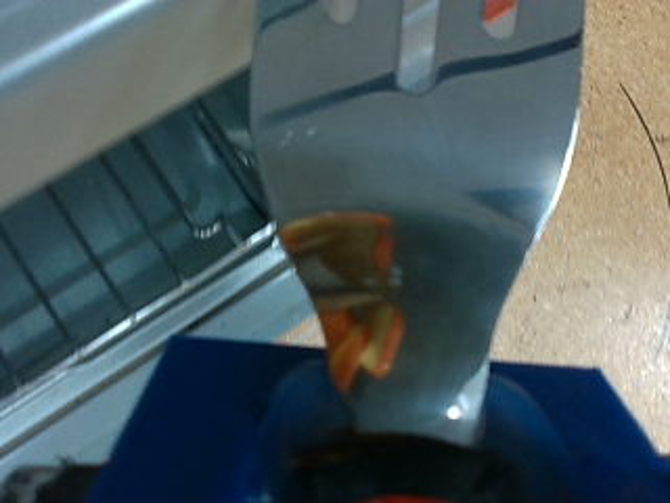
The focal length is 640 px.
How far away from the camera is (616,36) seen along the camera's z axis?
38.6 cm

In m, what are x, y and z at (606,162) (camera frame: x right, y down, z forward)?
(0.150, -0.051, 0.373)

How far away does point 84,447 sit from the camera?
24.3 cm

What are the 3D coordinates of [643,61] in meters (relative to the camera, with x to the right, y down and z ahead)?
(0.179, -0.113, 0.387)

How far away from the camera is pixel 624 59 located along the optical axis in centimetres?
38.5

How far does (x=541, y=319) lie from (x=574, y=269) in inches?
1.38

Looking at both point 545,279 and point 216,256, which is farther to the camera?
point 545,279

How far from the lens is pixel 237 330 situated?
25.6 cm

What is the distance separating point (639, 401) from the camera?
356 millimetres

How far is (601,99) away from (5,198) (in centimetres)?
35.1

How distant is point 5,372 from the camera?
188 millimetres

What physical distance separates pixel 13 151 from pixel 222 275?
14.5cm

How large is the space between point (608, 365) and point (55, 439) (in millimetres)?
278

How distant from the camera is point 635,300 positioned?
363 mm

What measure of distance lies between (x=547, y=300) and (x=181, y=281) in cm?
22.5

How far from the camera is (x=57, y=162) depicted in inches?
4.18

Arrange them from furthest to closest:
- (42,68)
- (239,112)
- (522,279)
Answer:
(522,279) → (239,112) → (42,68)

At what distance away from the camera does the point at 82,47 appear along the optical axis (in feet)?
0.31

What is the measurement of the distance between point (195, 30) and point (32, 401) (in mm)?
174

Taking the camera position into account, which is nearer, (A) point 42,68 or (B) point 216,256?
(A) point 42,68

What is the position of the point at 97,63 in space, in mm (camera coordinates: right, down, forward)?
(-37, -28, 97)

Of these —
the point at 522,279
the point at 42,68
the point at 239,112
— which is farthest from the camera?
the point at 522,279

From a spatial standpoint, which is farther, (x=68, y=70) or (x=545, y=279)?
(x=545, y=279)
